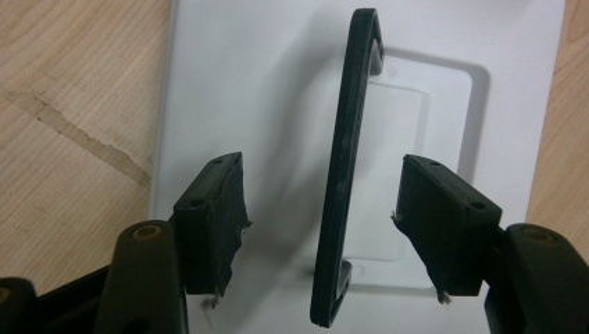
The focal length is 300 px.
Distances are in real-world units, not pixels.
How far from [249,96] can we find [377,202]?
7.6 cm

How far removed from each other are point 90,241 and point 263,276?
8.9cm

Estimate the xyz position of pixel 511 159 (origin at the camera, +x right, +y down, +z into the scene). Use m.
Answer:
(0.106, -0.004, 0.146)

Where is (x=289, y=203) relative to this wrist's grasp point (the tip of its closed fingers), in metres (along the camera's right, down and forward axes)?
(-0.012, 0.009, 0.025)

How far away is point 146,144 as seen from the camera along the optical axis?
0.493 feet

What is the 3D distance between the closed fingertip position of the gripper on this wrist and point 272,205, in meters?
0.033

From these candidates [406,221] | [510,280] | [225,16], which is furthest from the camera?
[225,16]

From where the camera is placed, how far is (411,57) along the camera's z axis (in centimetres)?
13.9

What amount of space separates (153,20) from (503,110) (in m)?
0.175

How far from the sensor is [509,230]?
0.224ft

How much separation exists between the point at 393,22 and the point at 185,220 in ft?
0.404

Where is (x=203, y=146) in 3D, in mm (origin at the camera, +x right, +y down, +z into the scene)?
(-40, -9, 131)

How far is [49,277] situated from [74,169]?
5.6 cm

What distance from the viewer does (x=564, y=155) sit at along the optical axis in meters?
0.176

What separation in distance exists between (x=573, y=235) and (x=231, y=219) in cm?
21.0

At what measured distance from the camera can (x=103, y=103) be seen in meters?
0.146

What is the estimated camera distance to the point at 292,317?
143mm

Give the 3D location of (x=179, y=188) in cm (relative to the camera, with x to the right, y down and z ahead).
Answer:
(-4.9, 0.9, 12.9)

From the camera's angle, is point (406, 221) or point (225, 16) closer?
point (406, 221)

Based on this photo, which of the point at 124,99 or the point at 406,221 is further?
the point at 124,99

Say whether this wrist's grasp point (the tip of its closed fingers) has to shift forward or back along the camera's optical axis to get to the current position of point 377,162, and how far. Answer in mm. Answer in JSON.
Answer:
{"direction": "forward", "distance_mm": 28}

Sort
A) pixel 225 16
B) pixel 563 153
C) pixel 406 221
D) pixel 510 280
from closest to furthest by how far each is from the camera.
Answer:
1. pixel 510 280
2. pixel 406 221
3. pixel 225 16
4. pixel 563 153

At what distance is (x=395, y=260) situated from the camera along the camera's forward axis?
0.146 m

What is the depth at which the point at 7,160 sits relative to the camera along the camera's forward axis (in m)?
0.143

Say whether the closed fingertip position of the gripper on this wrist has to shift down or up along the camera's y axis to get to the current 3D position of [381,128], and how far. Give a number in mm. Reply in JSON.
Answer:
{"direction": "up", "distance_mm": 25}

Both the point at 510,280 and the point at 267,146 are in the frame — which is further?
the point at 267,146

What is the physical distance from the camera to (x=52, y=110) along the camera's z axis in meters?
0.144
